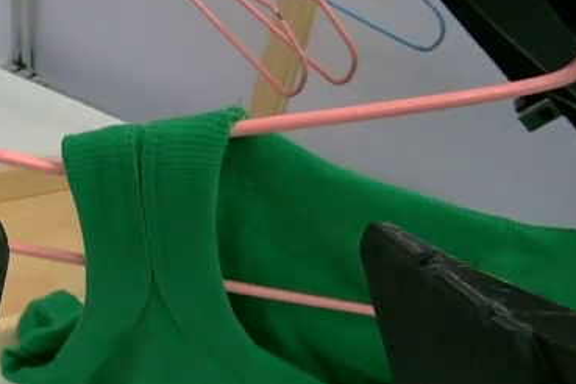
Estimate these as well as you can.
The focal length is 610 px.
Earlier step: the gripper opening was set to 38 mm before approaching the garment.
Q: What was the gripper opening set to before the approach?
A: The gripper opening was set to 38 mm.
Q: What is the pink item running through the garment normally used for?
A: It is a hanger, normally used for hanging up clothes.
Q: Check whether the end effector's approach axis comes within 0.4 in of the point seen at 150,213.
A: No.
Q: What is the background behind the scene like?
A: The background is a plain, pale grey surface that looks like a wall.
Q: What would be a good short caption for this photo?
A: Green garment on a pink hanger
